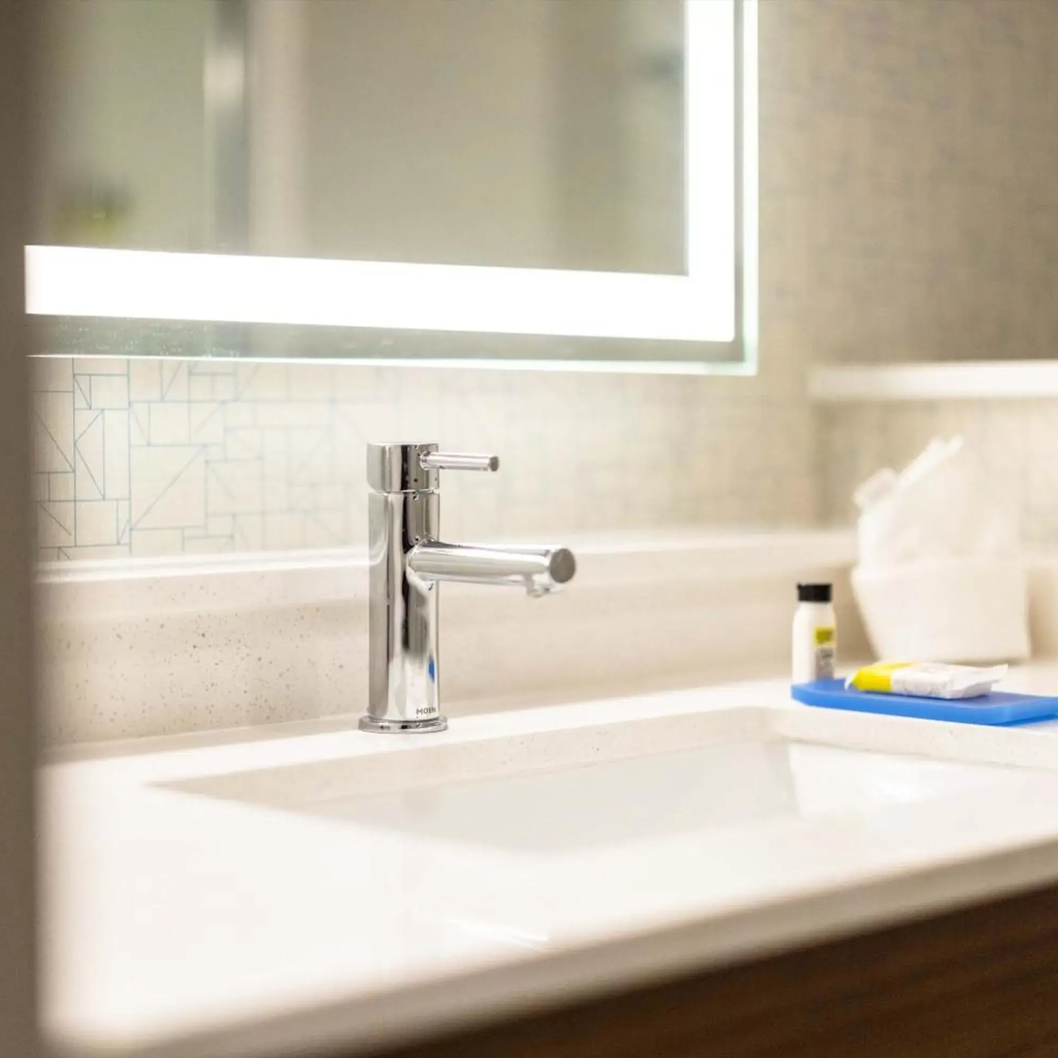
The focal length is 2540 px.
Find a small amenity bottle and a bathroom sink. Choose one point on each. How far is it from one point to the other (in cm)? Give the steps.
Small amenity bottle: at (814, 634), depth: about 163.2 cm
Bathroom sink: at (643, 779), depth: about 153.1 cm
Offset in the image plane: about 14.4 cm
Depth offset = 163.2 - 153.1 = 10.1 cm
Straight-line distance = sqrt(offset in the image plane^2 + depth offset^2) = sqrt(14.4^2 + 10.1^2) = 17.6 cm
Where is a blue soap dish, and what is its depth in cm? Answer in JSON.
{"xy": [937, 707], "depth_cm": 152.6}
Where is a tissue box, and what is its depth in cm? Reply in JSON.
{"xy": [945, 610], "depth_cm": 173.6}
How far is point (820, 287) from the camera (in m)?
1.899
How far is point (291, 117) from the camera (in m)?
1.567
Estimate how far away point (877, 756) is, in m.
1.539
